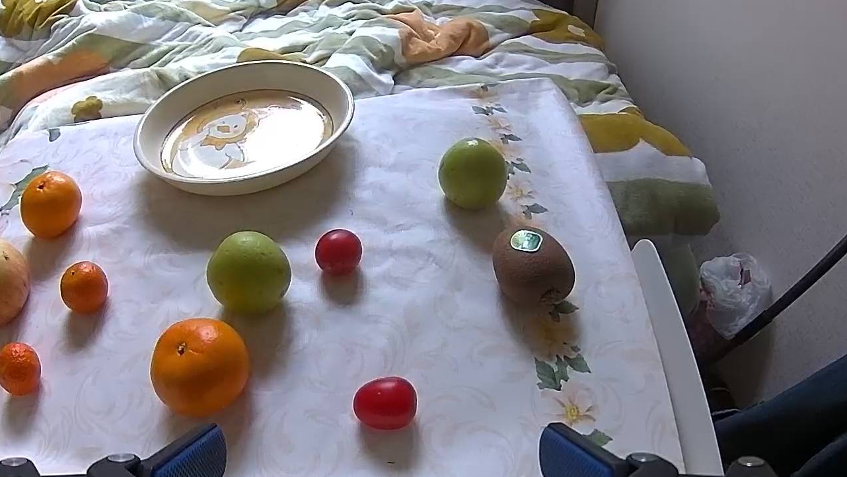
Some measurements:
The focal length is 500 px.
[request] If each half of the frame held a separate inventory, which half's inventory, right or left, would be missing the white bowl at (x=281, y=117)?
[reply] Right
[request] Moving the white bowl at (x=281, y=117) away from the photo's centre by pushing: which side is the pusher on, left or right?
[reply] Right
